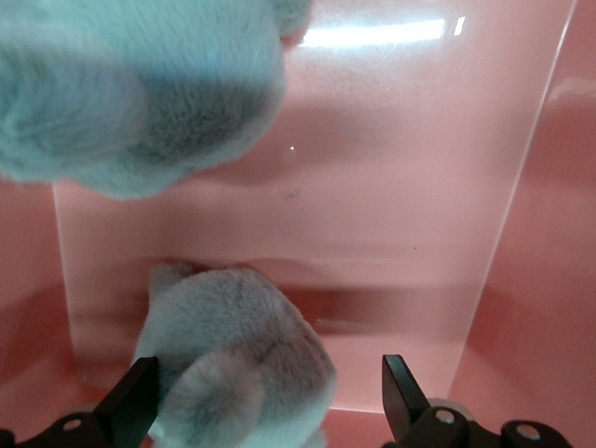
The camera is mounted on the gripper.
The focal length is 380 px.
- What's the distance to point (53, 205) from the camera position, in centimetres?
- Around 18.1cm
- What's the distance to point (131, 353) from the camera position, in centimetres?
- Around 21.3cm
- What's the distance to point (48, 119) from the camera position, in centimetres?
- Around 7.2cm
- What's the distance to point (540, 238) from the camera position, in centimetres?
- Around 15.8cm
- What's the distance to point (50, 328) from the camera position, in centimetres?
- Around 19.3cm
